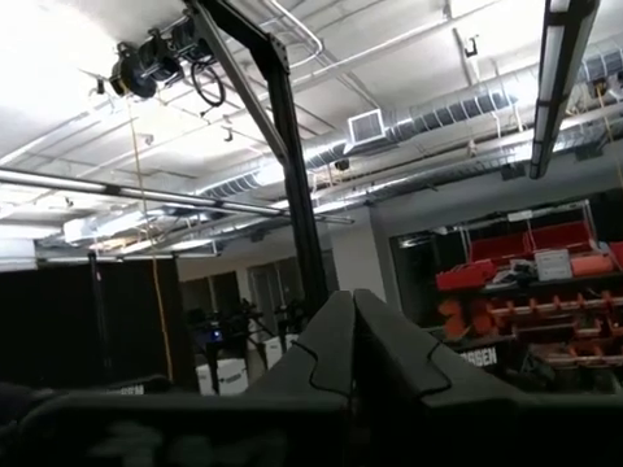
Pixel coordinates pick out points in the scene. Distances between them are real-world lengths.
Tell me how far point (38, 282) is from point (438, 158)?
4.095 metres

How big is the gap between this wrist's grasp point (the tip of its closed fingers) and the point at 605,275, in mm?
2421

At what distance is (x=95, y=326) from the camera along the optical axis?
2.249 meters

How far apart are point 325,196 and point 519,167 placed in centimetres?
230.7

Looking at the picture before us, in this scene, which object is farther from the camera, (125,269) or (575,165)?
(575,165)

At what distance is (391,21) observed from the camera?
2.823 m

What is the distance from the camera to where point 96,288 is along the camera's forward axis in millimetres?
2321

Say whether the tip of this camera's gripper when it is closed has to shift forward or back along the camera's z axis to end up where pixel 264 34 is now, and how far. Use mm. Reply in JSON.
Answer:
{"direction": "forward", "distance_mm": 630}

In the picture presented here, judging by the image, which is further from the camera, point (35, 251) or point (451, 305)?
point (35, 251)

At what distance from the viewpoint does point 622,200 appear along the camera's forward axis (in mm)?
4480

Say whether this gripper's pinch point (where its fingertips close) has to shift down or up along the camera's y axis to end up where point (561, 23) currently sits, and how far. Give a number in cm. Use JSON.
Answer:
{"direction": "up", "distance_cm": 91.5}

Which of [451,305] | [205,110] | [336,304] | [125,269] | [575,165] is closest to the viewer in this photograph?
[336,304]

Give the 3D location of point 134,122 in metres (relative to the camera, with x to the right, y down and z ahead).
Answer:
(-1.507, -0.944, 3.544)

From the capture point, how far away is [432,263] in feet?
16.694

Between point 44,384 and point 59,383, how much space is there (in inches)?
2.41

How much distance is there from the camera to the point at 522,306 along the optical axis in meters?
2.302

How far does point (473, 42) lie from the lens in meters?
3.178

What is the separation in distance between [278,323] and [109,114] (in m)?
3.068

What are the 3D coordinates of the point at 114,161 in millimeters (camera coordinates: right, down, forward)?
(-1949, -714, 4126)

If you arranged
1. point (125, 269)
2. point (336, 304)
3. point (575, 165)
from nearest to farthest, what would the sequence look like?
point (336, 304) → point (125, 269) → point (575, 165)

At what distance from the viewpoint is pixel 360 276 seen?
5275mm

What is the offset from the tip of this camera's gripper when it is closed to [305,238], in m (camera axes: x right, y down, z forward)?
(-0.021, -0.011, 0.646)

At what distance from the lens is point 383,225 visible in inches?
208.42

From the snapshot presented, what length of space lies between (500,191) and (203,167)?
3423 mm

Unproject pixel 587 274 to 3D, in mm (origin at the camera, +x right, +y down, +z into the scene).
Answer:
(1389, 206, 2101)

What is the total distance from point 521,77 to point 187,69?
2.694 meters
